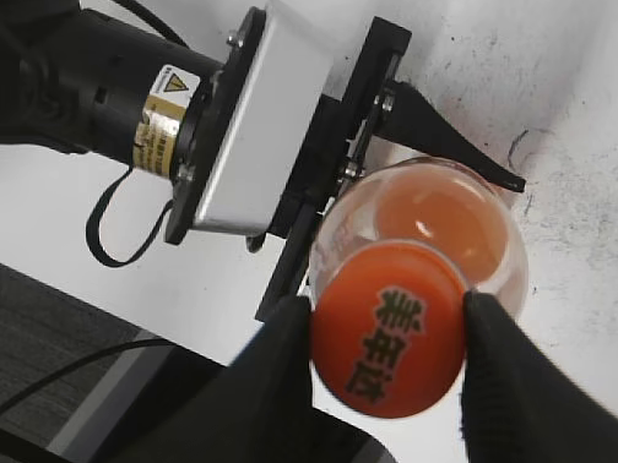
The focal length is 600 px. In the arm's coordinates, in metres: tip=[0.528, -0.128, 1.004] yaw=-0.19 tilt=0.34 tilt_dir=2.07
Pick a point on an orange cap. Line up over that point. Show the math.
Orange cap: at (389, 346)
Where the gripper would land: (390, 345)
Error right in the image ≈ 0.002 m
Error up in the image ≈ 0.004 m
Image right, in the arm's axes = (cos(yaw), sin(yaw)) = (cos(-0.19), sin(-0.19)) = (0.982, -0.189)
Image up, in the arm's axes = (-sin(yaw), cos(yaw)) = (0.189, 0.982)
Move = error right * image right + error up * image up = 0.002 * (0.982, -0.189) + 0.004 * (0.189, 0.982) = (0.003, 0.004) m
Target = tip + move = (0.528, -0.128) + (0.003, 0.004) = (0.531, -0.124) m
Length of the move = sqrt(0.003^2 + 0.004^2) = 0.005 m
Lined up before moving (within 0.02 m)? 0.005 < 0.02, so yes
